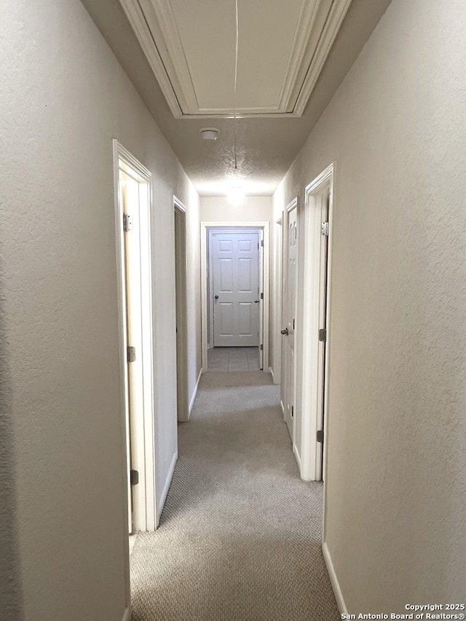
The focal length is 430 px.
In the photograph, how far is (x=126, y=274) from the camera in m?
2.27

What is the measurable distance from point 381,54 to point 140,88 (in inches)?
41.4

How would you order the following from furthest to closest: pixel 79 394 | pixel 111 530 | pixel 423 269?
1. pixel 111 530
2. pixel 79 394
3. pixel 423 269

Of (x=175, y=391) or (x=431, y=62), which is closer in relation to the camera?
(x=431, y=62)

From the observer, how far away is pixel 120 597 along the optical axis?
5.54 feet

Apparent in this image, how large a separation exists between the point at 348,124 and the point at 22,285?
1435mm

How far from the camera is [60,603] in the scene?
42.9 inches

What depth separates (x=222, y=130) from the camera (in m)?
2.55

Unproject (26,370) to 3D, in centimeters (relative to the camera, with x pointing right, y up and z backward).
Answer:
(-45, -13, -93)

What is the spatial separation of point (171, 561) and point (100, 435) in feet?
3.84

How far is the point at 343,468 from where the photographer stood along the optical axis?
1.84 metres

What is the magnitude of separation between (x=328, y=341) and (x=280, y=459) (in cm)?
152

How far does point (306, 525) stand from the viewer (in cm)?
251

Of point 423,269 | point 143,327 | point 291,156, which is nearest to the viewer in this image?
point 423,269

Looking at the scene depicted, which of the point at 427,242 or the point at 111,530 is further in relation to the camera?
the point at 111,530

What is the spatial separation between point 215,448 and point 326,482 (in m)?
1.47

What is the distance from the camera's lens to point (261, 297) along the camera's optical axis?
583 cm

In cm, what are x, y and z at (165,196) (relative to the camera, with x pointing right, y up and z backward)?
(-44, 76, -281)

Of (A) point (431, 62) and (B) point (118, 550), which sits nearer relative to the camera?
(A) point (431, 62)

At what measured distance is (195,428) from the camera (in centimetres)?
389

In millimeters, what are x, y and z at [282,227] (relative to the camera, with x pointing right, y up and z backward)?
(496, 825, -4230)

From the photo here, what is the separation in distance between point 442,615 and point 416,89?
4.03 feet

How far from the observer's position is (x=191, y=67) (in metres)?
1.64
